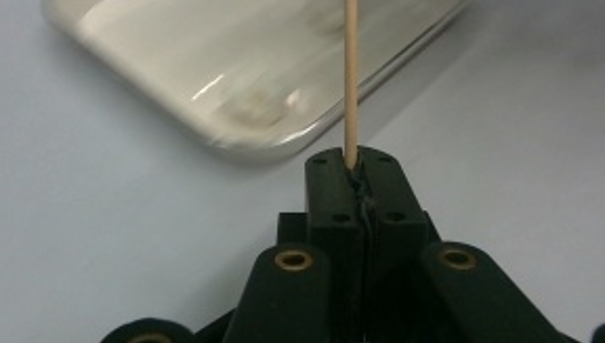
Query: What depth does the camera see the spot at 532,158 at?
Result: around 16.9 cm
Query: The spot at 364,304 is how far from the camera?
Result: around 8.0 cm
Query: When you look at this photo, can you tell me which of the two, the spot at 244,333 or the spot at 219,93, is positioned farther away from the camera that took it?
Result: the spot at 219,93
